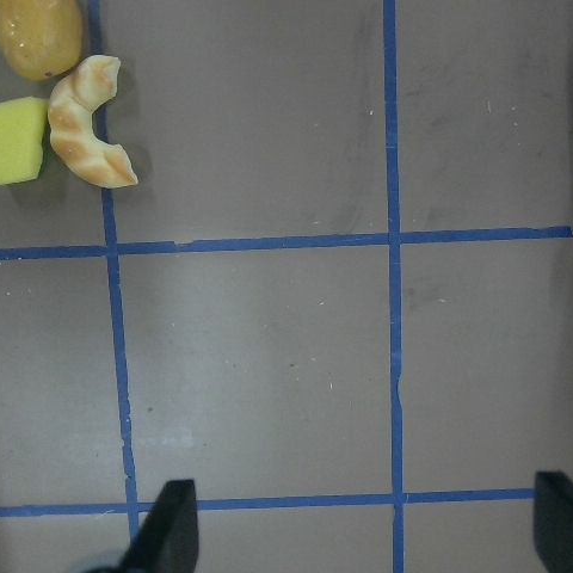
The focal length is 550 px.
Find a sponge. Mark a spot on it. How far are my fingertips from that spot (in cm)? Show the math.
Where the fingertips would meet: at (361, 488), depth ≈ 16.0 cm
Sponge: at (8, 128), depth ≈ 44.2 cm
Ahead = object depth - fingertip depth = 44.2 - 16.0 = 28.2 cm
Right of the fingertips ≈ -26.0 cm
Down from the fingertips ≈ -18.6 cm
Total distance = sqrt(ahead^2 + right^2 + down^2) = sqrt(28.2^2 + (-26.0)^2 + (-18.6)^2) = 42.6 cm
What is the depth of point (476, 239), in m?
0.477
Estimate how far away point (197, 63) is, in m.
0.460
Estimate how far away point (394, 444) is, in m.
0.502
